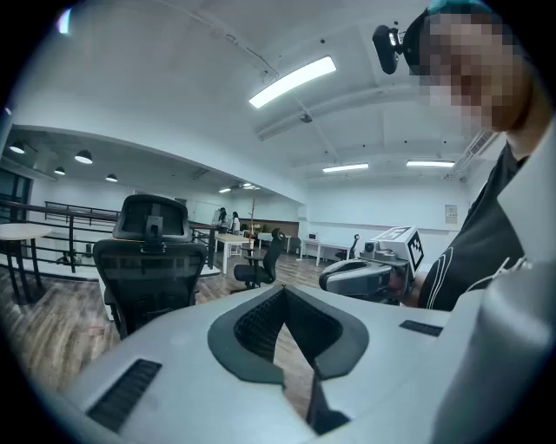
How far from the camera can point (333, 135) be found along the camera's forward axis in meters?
2.763

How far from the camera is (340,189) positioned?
4.366 metres

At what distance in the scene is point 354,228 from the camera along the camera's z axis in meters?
4.041

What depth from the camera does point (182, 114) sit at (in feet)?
5.659

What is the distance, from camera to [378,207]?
3612 mm

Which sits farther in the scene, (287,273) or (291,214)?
(291,214)

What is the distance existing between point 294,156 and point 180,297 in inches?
171.34

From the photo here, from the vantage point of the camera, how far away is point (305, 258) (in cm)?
475.2

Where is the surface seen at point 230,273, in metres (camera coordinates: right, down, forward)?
(-1.098, 1.185, 2.739)

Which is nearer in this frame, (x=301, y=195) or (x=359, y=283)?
(x=359, y=283)

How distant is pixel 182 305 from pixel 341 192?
4.921 metres

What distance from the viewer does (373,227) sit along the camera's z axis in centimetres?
367.0

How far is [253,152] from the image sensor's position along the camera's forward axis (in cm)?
315.2

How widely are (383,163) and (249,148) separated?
12.636 feet

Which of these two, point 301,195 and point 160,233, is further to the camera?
point 301,195

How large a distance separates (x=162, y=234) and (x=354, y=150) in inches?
165.98

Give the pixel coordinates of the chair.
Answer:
(153,269)

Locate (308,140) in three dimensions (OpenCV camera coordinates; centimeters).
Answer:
(77.4, -214.4, 307.9)
